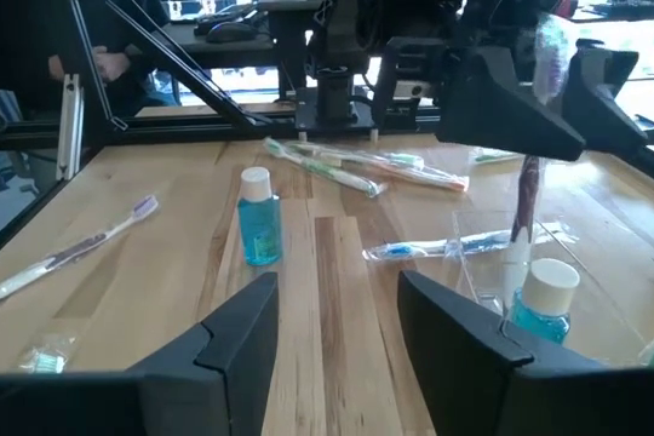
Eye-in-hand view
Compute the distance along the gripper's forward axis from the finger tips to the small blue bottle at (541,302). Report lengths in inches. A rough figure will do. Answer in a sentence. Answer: I'd say 3 inches.
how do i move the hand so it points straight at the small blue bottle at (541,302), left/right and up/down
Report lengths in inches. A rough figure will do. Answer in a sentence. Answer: Move 4 inches to the right and 2 inches down.
